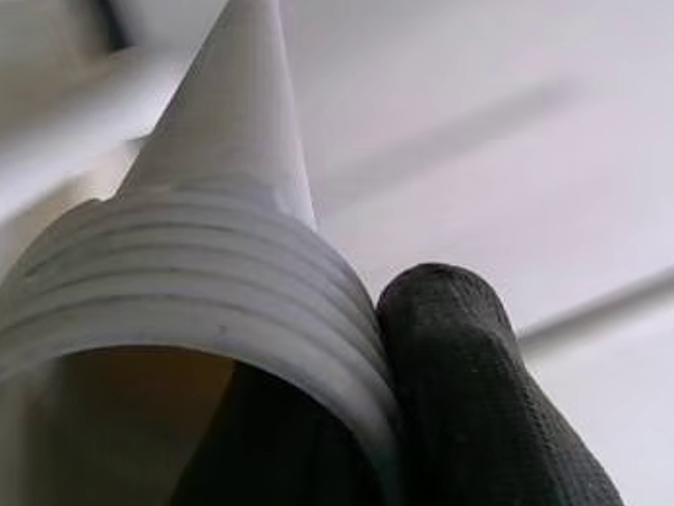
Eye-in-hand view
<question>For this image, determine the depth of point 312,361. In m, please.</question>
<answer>0.067 metres</answer>
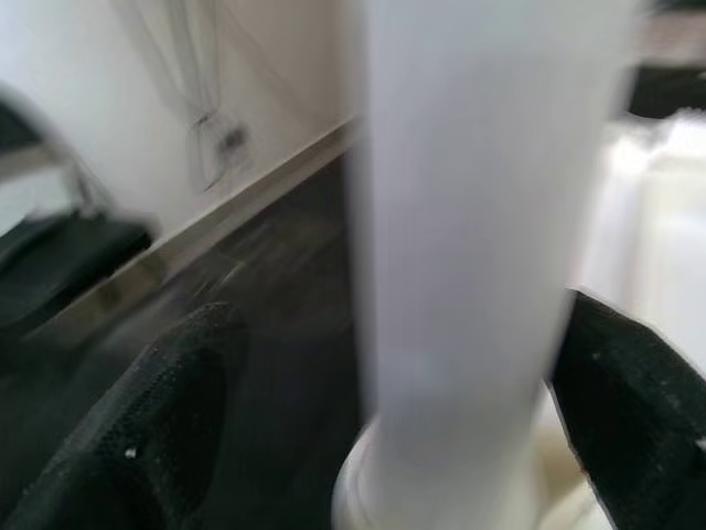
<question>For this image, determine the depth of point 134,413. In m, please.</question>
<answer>0.062 metres</answer>
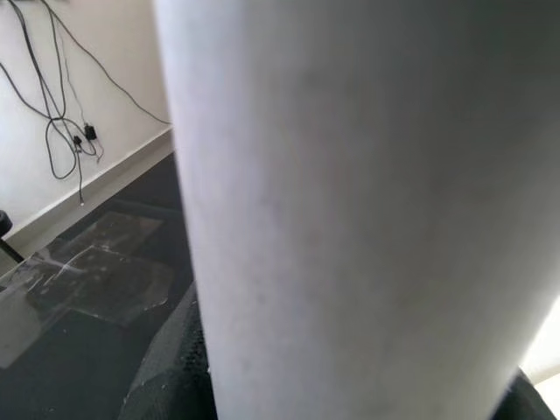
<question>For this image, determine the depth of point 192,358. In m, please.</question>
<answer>0.067 metres</answer>
